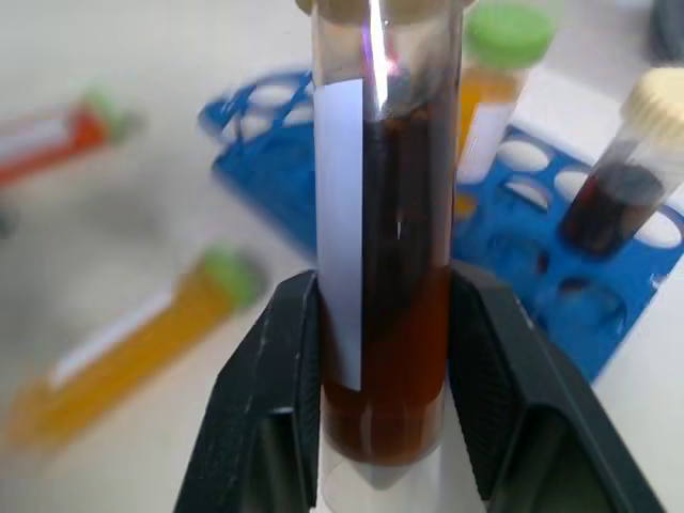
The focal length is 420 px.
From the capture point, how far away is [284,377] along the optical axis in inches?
2.41

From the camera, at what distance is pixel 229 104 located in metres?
0.25

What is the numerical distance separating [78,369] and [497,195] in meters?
0.20

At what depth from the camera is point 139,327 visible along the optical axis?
177mm

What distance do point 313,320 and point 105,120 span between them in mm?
280

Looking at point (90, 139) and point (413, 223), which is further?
point (90, 139)

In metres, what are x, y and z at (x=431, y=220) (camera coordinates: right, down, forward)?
(0.017, -0.006, 0.075)

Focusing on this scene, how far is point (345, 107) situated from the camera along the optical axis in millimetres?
73

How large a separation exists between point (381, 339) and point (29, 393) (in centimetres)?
15.7

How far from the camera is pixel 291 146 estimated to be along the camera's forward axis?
23.0cm

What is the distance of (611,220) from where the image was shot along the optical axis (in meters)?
0.17

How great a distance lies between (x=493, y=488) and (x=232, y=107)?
9.32 inches

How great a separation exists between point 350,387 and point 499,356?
3.2 centimetres

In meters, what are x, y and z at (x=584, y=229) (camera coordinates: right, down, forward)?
(0.108, -0.010, 0.181)

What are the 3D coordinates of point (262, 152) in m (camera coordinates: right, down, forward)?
(-0.040, -0.054, 0.228)

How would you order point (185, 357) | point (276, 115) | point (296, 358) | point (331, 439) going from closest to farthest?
1. point (296, 358)
2. point (331, 439)
3. point (185, 357)
4. point (276, 115)

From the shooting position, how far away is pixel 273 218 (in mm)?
236

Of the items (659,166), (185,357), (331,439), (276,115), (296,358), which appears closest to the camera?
(296,358)

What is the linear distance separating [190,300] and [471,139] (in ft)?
0.50

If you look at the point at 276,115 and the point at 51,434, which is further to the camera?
the point at 276,115

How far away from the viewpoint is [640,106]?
0.463 feet

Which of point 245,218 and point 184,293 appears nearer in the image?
point 184,293

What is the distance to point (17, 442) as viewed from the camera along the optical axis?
16.9 cm
